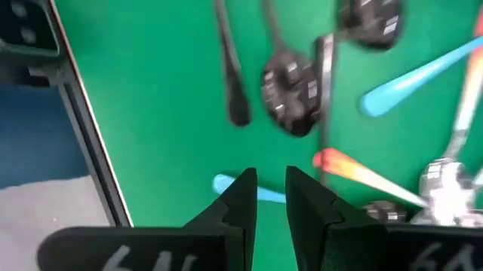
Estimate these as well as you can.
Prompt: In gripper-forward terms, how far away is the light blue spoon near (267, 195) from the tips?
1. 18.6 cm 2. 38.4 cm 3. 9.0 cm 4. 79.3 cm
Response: 3. 9.0 cm

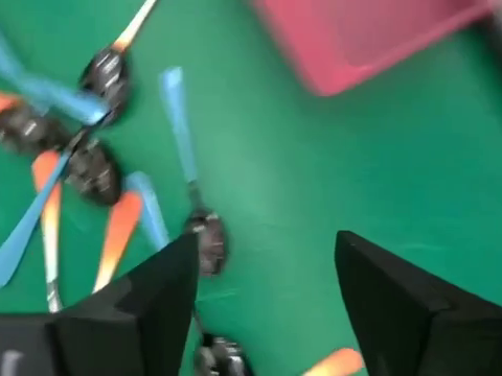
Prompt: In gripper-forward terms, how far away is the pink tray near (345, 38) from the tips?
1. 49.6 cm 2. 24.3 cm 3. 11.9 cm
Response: 2. 24.3 cm

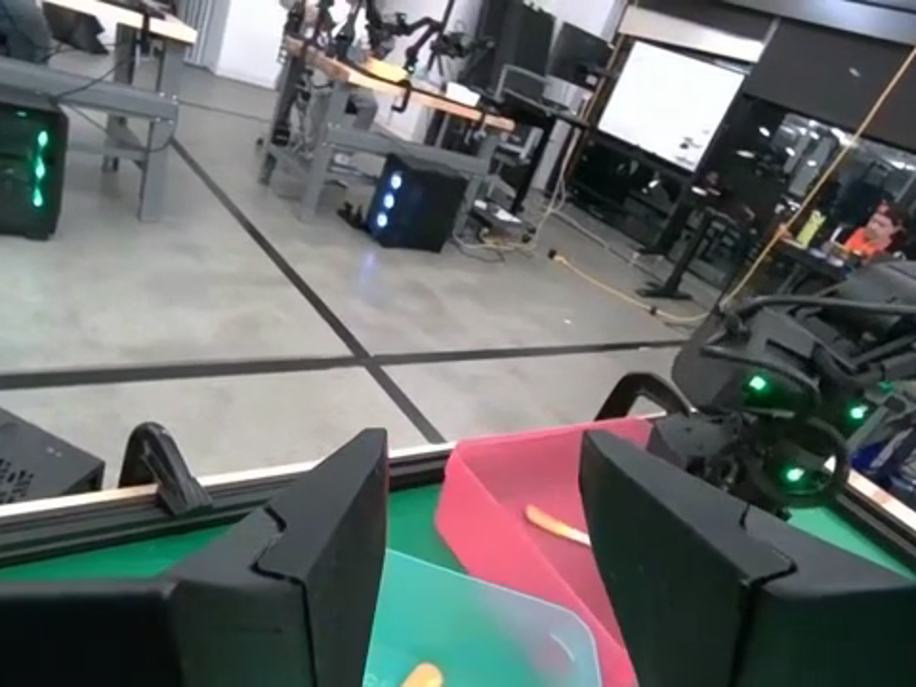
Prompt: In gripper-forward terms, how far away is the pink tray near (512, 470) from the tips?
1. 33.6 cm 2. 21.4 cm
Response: 1. 33.6 cm

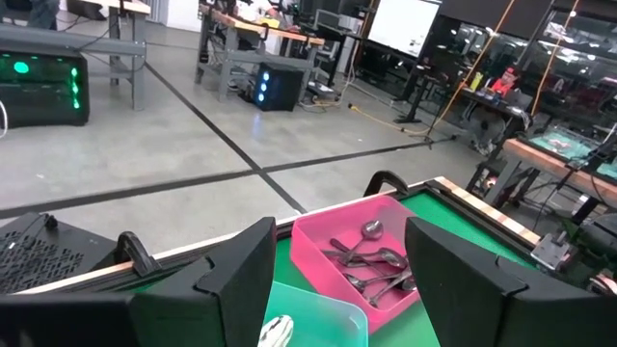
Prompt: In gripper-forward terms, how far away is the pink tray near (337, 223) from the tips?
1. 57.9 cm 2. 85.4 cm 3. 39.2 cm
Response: 3. 39.2 cm

